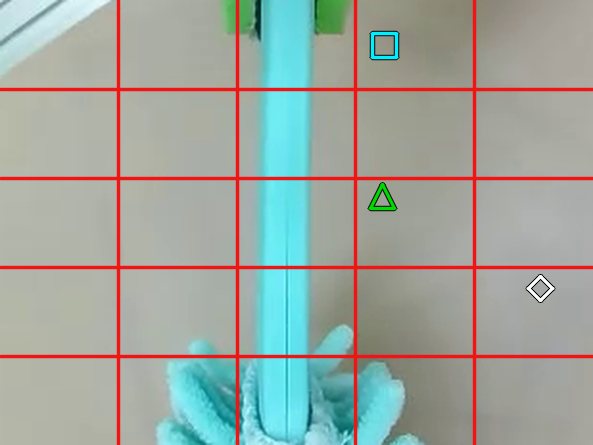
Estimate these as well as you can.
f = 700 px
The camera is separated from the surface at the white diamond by 10.8in.
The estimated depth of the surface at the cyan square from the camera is 11.4in.
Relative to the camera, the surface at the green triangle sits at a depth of 11.4in.
